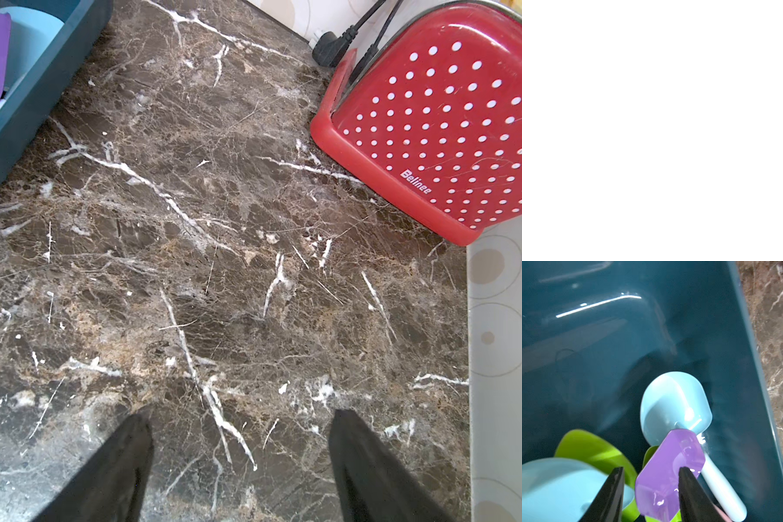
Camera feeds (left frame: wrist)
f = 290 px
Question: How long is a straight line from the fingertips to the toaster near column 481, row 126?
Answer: around 346 millimeters

